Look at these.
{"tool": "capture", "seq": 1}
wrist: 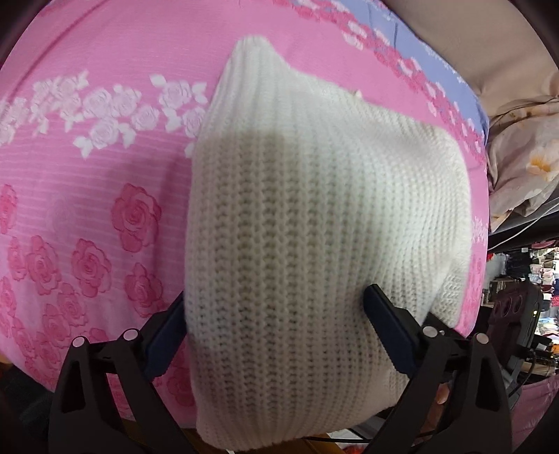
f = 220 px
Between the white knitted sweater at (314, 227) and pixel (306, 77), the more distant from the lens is pixel (306, 77).
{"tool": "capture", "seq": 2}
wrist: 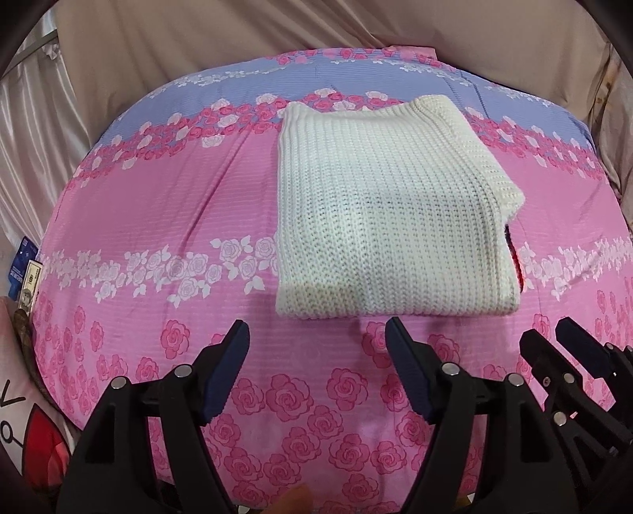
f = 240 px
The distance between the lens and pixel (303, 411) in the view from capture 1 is 77 mm.
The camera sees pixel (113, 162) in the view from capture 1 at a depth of 97 mm.
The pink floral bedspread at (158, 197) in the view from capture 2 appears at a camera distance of 268 mm.
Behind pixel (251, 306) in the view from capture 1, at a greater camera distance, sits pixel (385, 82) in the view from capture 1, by 113 mm.
